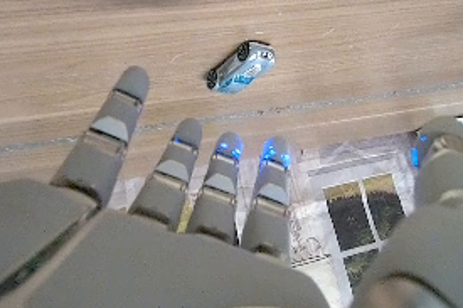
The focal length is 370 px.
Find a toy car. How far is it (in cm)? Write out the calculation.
Pixel: (251, 59)
Endpoints: (215, 90), (268, 46)
Size in the image = √((268 - 215)² + (90 - 46)²) = 69 px
Real size ≈ 6.2 cm
Depth = focal length · real size / size in the image = 370 · 6.2 / 69 = 33.2 cm
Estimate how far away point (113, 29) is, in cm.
25.3
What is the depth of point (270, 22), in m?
0.287
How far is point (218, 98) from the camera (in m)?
0.411
